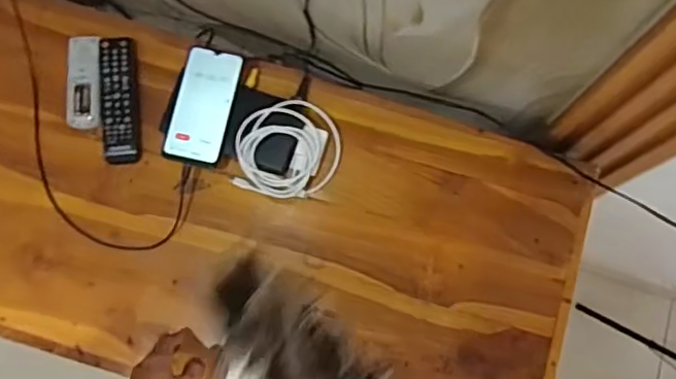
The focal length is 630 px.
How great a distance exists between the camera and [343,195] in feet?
2.699

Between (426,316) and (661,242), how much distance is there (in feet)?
3.116

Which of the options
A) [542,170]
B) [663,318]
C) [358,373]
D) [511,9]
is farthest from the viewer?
[663,318]

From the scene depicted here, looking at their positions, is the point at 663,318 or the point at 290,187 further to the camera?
the point at 663,318

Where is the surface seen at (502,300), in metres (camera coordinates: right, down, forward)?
(0.208, 0.140, 0.792)

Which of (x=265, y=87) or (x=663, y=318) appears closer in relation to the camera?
(x=265, y=87)

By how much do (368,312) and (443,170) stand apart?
0.209 m

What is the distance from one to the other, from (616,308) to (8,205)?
53.25 inches

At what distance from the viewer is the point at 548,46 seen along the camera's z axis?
701mm

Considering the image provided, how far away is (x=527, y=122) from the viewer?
941mm

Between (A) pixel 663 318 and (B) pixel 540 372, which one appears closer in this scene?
(B) pixel 540 372

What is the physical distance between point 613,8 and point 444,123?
28.0 centimetres

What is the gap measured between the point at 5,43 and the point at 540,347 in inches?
32.51

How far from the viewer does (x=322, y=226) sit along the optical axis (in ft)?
2.674

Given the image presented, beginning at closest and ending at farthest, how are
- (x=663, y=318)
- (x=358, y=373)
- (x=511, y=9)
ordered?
(x=511, y=9)
(x=358, y=373)
(x=663, y=318)

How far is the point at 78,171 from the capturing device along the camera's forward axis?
832mm

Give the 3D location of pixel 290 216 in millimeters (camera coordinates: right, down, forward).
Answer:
(-62, 35, 812)

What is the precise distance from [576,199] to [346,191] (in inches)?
11.92

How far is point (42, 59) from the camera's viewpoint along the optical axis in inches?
32.94

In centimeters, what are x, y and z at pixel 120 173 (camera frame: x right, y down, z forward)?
(-28.7, -2.1, 82.4)

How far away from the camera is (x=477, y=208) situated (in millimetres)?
814

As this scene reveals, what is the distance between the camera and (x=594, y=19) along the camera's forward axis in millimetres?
633

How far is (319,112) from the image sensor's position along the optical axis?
31.83 inches
